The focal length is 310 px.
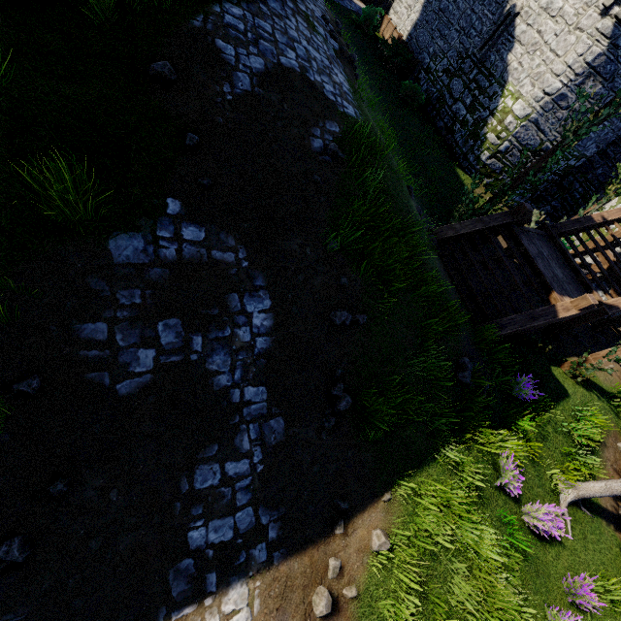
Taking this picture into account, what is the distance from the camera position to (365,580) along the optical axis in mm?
4629

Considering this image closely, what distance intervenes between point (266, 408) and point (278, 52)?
657 centimetres

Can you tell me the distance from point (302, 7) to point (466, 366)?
9.20 meters

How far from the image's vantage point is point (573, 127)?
8.66m

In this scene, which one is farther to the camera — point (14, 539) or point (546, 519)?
point (546, 519)

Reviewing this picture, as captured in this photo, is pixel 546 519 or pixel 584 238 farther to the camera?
pixel 584 238

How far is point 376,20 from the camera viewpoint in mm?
20969

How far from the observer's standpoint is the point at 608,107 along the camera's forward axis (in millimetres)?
8102

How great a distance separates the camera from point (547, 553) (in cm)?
641

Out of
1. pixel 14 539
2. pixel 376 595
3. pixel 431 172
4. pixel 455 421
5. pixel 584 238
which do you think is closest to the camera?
pixel 14 539

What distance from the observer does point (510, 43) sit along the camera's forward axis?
15.3m

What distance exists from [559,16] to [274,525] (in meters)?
21.7

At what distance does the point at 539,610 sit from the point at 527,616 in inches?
14.8

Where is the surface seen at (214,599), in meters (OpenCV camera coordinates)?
(-1.15, 3.48, 3.74)

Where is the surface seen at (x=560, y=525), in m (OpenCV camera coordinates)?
(5.10, 4.38, 6.33)

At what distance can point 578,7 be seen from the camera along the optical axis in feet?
42.9

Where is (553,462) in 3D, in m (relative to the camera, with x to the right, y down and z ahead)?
(5.86, 3.66, 7.48)

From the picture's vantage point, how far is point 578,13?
13.1 metres

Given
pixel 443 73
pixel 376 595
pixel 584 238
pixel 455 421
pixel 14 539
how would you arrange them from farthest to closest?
1. pixel 443 73
2. pixel 584 238
3. pixel 455 421
4. pixel 376 595
5. pixel 14 539

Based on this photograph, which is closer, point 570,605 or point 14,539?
point 14,539

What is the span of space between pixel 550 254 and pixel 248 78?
32.6ft

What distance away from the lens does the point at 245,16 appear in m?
5.73

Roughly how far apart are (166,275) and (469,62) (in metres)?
21.4
